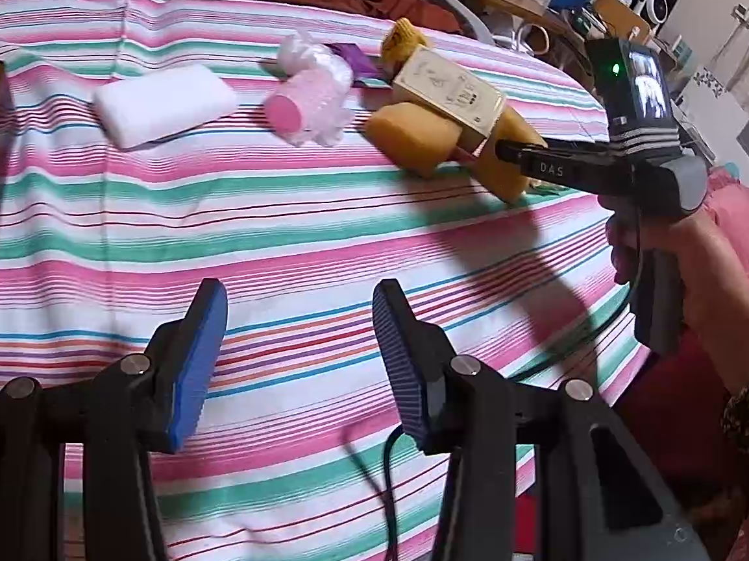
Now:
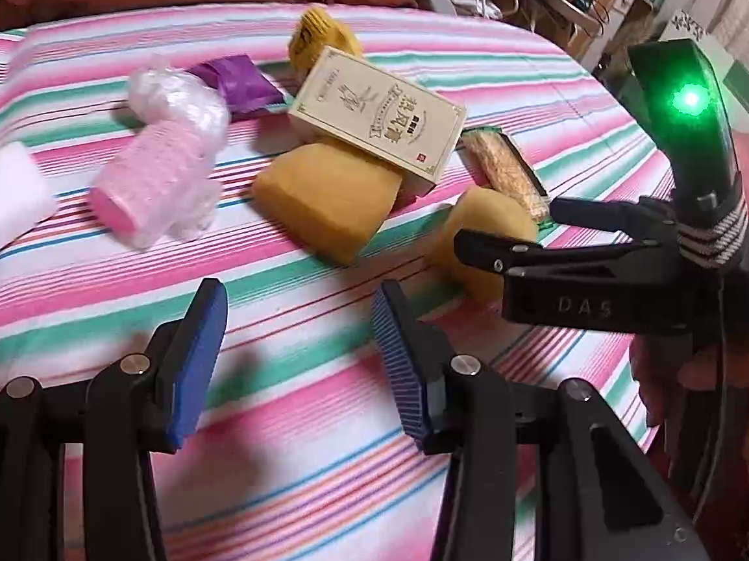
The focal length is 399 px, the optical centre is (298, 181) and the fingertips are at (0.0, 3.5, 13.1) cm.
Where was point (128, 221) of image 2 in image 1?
[297, 122]
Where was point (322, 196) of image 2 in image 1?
[415, 130]
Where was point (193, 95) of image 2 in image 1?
[331, 58]
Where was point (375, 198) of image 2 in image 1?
[447, 138]
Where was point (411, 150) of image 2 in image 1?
[471, 114]
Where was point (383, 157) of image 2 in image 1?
[453, 116]
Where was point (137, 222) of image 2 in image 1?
[302, 124]
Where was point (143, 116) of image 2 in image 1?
[289, 68]
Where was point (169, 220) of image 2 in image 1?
[319, 128]
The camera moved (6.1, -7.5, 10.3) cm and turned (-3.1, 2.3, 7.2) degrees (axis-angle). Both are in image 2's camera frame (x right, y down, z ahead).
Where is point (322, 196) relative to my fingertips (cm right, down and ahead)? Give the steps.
In image 1: (415, 130)
Lens distortion: small
Without the rotation = (415, 130) rotated by (3.1, -2.3, -7.2) degrees = (390, 95)
Parallax in y = 95 - 196 = -101 px
Pixels from centre = 95 - 181 = -86 px
Depth = (focal length · move down - pixels from centre · move ahead) / parallax = (399 · (-7.5) - (-86) · 10.3) / (-101) = (-2992.5 - (-885.8)) / (-101) = -2106.7 / (-101) = 20.9 cm
Right of the camera = (x - centre x) · depth / focal length = (322 - 298) · 20.9 / 399 = 1.3 cm
Down from the camera = (y - centre y) · depth / focal length = (196 - 181) · 20.9 / 399 = 0.8 cm
Offset = (right, down, depth) - fingertips = (1.3, 0.8, 20.9) - (0.0, 3.5, 13.1) = (1.3, -2.7, 7.8) cm
If I closed now, would that point be between the fingertips? no
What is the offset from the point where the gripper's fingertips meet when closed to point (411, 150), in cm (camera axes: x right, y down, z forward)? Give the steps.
In image 1: (471, 114)
Lens distortion: too large to triangulate
Depth by eye ≈ 21.4 cm
Right of the camera = (x - centre x) · depth / focal length = (411 - 298) · 21.4 / 399 = 6.1 cm
Down from the camera = (y - centre y) · depth / focal length = (150 - 181) · 21.4 / 399 = -1.7 cm
Offset = (right, down, depth) - fingertips = (6.1, -1.7, 21.4) - (0.0, 3.5, 13.1) = (6.1, -5.2, 8.3) cm
If I closed now, would that point be between the fingertips? no
